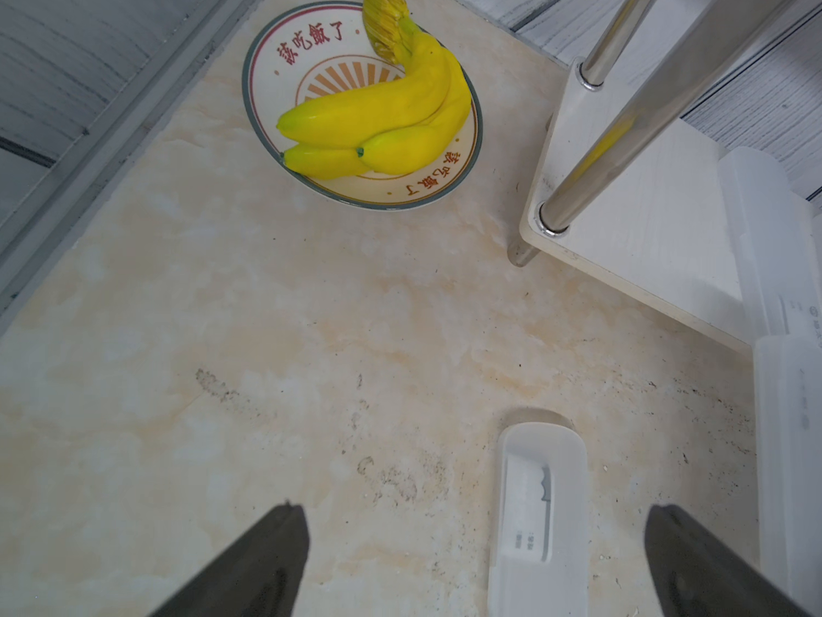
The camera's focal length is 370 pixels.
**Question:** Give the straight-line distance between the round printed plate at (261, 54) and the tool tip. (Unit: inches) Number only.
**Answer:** 14.1

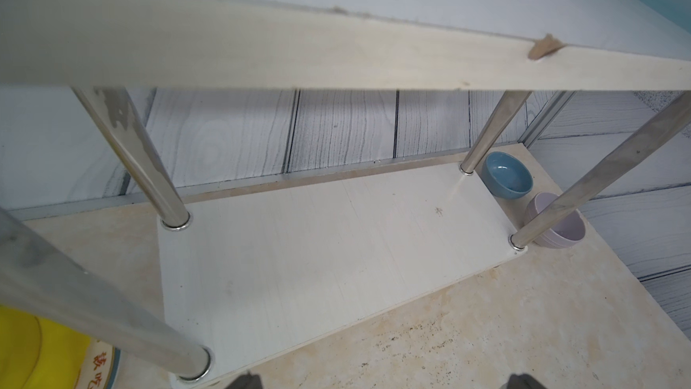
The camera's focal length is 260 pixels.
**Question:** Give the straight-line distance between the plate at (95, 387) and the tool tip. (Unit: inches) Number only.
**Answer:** 12.9

